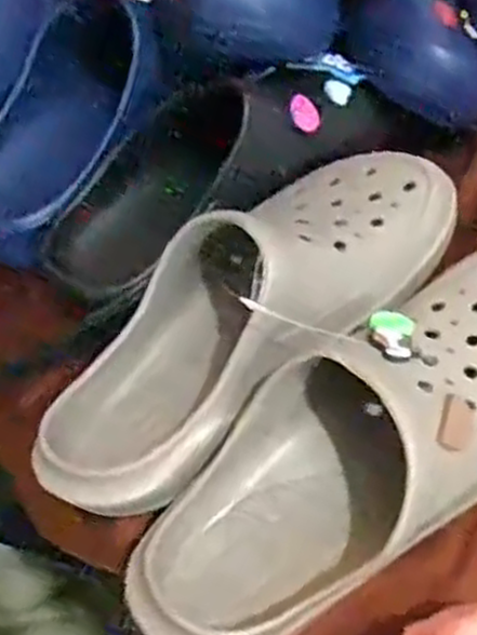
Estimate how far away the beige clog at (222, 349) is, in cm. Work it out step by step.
Edges: (42, 487), (424, 159)
True size ≈ 29.2 cm
Apparent size = √((424 − 42)² + (487 − 159)²) = 503 px
Focal length ≈ 810 px
Distance = focal length × true size / apparent size = 810 × 29.2 / 503 = 47.0 cm
